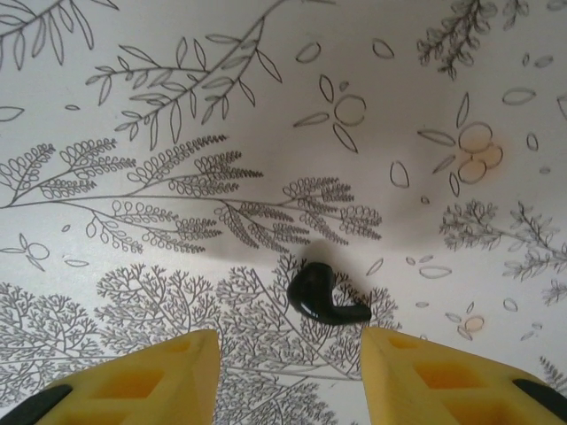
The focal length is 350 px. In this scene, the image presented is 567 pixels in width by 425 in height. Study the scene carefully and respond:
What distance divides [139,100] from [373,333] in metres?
0.08

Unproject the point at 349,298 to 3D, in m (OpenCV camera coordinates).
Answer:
(0.022, 0.030, 0.118)

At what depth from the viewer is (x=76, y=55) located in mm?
80

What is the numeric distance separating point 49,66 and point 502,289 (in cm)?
15.2

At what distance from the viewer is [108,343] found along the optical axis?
0.390 feet

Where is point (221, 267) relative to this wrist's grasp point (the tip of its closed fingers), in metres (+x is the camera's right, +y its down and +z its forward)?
(-0.021, -0.018, 0.015)

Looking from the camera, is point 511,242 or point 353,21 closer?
point 353,21

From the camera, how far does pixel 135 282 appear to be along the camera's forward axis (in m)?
0.11

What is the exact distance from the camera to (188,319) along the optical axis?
0.12 meters

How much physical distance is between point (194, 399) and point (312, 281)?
0.05 metres

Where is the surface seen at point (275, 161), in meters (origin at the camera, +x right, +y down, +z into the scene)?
(-0.003, -0.014, 0.095)

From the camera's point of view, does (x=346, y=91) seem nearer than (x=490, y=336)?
Yes

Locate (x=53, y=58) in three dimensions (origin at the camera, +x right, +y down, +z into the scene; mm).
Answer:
(-54, -36, 80)

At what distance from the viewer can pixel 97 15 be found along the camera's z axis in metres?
0.08

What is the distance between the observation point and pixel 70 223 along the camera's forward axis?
0.10 m

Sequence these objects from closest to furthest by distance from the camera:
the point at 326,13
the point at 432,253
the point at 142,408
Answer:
1. the point at 142,408
2. the point at 326,13
3. the point at 432,253

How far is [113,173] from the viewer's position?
0.304ft

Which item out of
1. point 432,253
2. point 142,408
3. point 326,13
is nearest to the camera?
point 142,408

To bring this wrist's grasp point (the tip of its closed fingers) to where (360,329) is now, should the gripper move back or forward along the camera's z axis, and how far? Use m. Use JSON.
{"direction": "forward", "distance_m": 0.032}

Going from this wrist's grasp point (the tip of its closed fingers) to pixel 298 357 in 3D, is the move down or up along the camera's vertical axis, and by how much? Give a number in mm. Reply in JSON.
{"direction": "down", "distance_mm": 18}

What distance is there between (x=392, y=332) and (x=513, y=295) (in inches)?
2.63

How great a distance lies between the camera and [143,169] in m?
0.09

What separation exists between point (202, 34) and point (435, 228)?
0.282 ft

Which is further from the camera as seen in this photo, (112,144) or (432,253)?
(432,253)

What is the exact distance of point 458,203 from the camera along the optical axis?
105 mm

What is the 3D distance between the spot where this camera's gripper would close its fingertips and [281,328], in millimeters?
29

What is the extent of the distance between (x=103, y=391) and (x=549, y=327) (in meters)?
0.15
